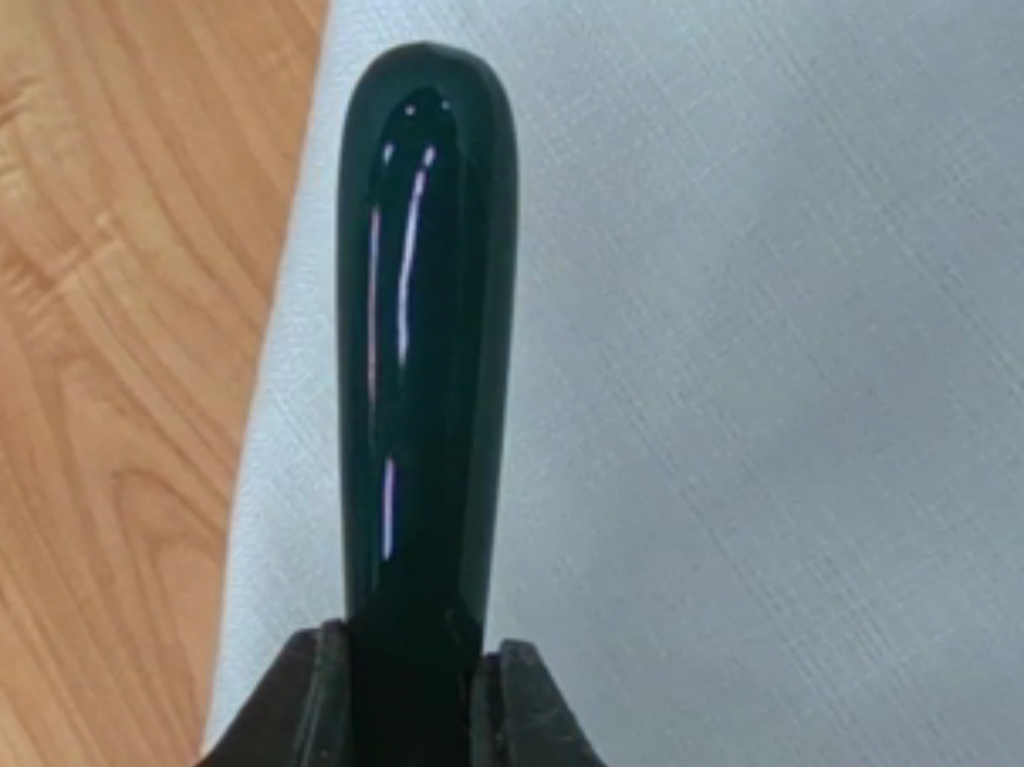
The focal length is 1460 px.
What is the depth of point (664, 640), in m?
0.177
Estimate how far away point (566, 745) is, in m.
0.109
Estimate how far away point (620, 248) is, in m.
0.178
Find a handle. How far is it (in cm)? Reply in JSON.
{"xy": [427, 119], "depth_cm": 12.1}
